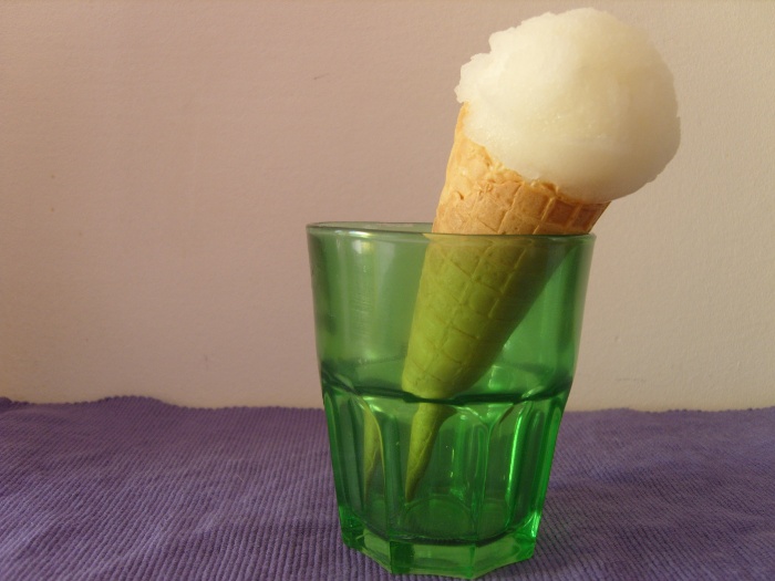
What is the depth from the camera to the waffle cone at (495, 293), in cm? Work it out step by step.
Edges: (605, 205), (406, 499)
Actual size across the view ~ 10.9 cm
Apparent size = sqrt((605 - 406)**2 + (499 - 205)**2) = 355 px
Focal length ~ 780 px
Depth = focal length * actual size / apparent size = 780 * 10.9 / 355 = 23.9 cm
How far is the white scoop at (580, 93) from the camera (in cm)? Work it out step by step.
Edges: (456, 99), (677, 99)
Actual size across the view ~ 6.3 cm
Apparent size = 677 - 456 = 221 px
Depth = focal length * actual size / apparent size = 780 * 6.3 / 221 = 22.2 cm
